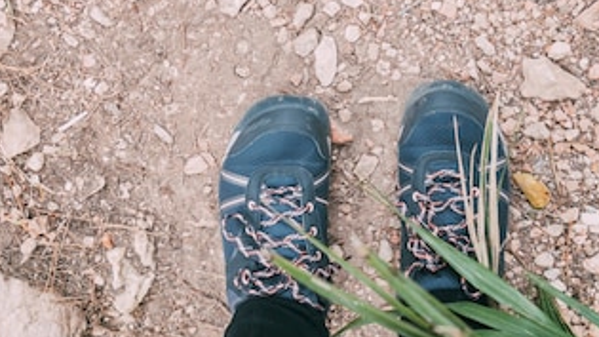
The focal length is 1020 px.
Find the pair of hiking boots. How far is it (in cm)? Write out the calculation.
Position in the image: (299, 193)
Edges: (223, 216), (504, 158)
Size in pixels = sqrt((504 - 223)^2 + (216 - 158)^2) = 287 px
True size ≈ 26.6 cm
Depth = focal length * true size / size in pixels = 1020 * 26.6 / 287 = 94.5 cm
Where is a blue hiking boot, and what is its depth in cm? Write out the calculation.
Position in the image: (444, 181)
Edges: (442, 299), (447, 82)
Size in pixels = sqrt((447 - 442)^2 + (299 - 82)^2) = 217 px
True size ≈ 19.9 cm
Depth = focal length * true size / size in pixels = 1020 * 19.9 / 217 = 93.5 cm
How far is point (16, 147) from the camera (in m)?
0.954
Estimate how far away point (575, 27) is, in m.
0.915
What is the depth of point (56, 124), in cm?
95.8
